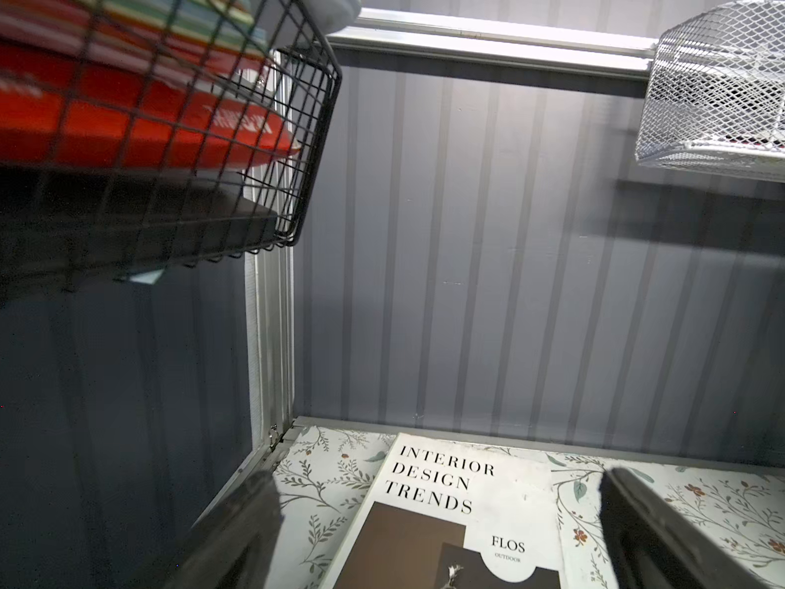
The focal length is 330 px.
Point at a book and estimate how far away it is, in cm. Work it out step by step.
Pixel: (454, 518)
Edge pixels: (356, 513), (556, 513)
Size in pixels = 556 - 356 = 200 px
True size ≈ 17.4 cm
Depth = focal length * true size / size in pixels = 330 * 17.4 / 200 = 28.7 cm
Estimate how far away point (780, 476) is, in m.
0.447
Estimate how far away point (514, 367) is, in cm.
47.0
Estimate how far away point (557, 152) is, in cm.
40.6
